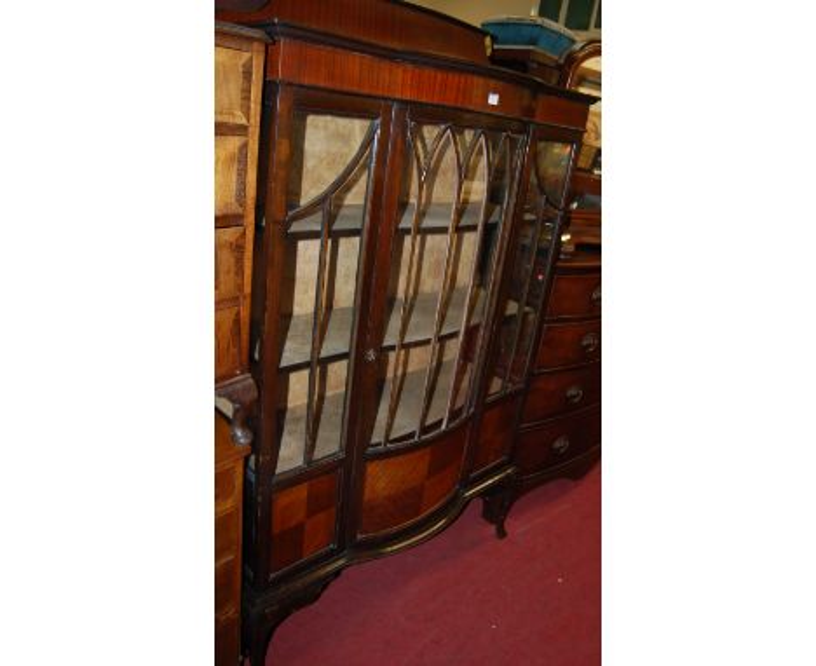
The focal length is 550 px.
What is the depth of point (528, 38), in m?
1.977
